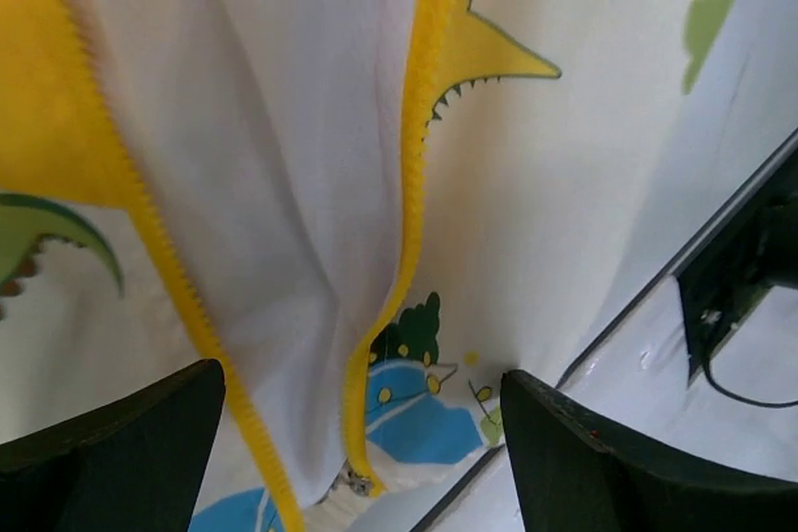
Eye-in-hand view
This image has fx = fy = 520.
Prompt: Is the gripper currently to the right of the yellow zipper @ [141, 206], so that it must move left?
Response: Yep.

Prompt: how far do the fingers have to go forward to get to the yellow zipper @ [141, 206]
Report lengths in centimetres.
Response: Around 3.7cm.

